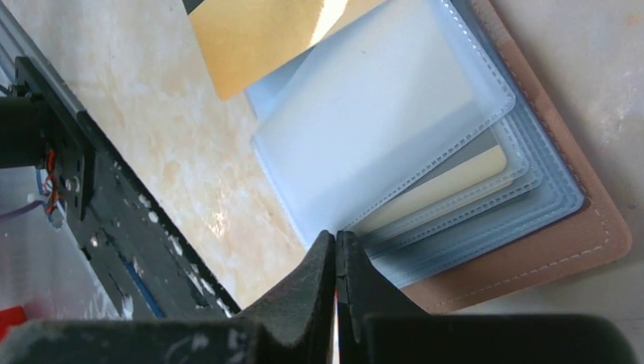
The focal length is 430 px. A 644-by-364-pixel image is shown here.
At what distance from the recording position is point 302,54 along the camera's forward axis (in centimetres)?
13.9

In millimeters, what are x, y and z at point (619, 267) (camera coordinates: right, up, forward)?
(73, -21, 100)

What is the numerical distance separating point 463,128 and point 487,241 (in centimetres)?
3.2

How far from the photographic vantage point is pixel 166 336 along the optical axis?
3.4 cm

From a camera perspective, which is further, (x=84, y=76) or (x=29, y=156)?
(x=29, y=156)

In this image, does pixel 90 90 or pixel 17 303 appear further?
pixel 17 303

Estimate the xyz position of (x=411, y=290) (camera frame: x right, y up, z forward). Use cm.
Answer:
(2.9, -3.5, 13.7)

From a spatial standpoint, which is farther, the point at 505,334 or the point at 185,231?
the point at 185,231

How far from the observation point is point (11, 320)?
23.81 inches

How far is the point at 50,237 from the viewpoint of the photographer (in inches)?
18.61

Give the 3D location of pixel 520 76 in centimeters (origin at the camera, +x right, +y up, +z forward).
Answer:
(5.0, 2.7, 10.6)

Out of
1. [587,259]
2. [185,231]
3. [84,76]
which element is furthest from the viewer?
[84,76]

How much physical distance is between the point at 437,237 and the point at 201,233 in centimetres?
16.1

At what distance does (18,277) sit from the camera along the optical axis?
62.1cm

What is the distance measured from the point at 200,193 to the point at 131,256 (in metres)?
0.115

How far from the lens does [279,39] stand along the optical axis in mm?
139

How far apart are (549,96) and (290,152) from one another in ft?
0.281

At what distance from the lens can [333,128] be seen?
13.8 cm

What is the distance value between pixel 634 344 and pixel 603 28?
7.7 centimetres

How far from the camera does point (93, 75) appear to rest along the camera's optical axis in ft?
1.097

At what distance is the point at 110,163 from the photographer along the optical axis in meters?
0.330

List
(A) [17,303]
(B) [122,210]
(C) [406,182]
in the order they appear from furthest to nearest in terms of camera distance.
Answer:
1. (A) [17,303]
2. (B) [122,210]
3. (C) [406,182]
